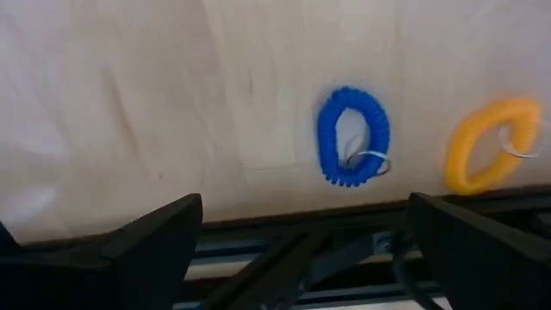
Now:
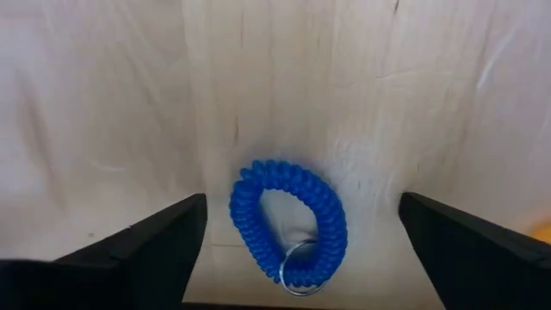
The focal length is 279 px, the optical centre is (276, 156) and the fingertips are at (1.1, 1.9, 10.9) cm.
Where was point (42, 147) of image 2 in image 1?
[122, 117]
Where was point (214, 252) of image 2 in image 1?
[246, 175]
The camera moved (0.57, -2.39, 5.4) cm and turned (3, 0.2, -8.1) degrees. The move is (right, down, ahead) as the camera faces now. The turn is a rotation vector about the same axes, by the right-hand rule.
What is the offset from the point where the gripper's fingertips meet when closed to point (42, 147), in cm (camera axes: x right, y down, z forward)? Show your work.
Match in image 1: (122, 117)
Lens distortion: small
Without the rotation = (122, 117) rotated by (-3, -0.2, 8.1) degrees = (128, 111)
Shift in x = 128 - 42 = 86 px
Pixels from centre = 128 - 276 = -148 px
Depth = (focal length * move right - pixels from centre * move ahead) / shift = (279 * 0.57 - (-148) * 5.4) / 86 = (159.03 - (-799.2)) / 86 = 958.23 / 86 = 11.1 cm
Right of the camera = (x - centre x) * depth / focal length = (42 - 276) * 11.1 / 279 = -9.3 cm
Down from the camera = (y - centre y) * depth / focal length = (147 - 156) * 11.1 / 279 = -0.4 cm
Offset = (right, down, depth) - fingertips = (-9.3, -0.4, 11.1) - (1.1, 1.9, 10.9) = (-10.4, -2.3, 0.2) cm
Between the fingers? no
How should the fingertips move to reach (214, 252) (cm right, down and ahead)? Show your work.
Match in image 1: (246, 175)
Lens distortion: small
Without the rotation = (246, 175) rotated by (-3, -0.2, 8.1) degrees = (241, 185)
Shift in y = 185 - 252 = -67 px
Pixels from centre = 185 - 156 = 29 px
Depth = (focal length * move down - pixels from centre * move ahead) / shift = (279 * (-2.39) - 29 * 5.4) / (-67) = (-666.81 - 156.6) / (-67) = -823.41 / (-67) = 12.3 cm
Right of the camera = (x - centre x) * depth / focal length = (214 - 276) * 12.3 / 279 = -2.7 cm
Down from the camera = (y - centre y) * depth / focal length = (252 - 156) * 12.3 / 279 = 4.2 cm
Offset = (right, down, depth) - fingertips = (-2.7, 4.2, 12.3) - (1.1, 1.9, 10.9) = (-3.8, 2.3, 1.4) cm
Between the fingers? no
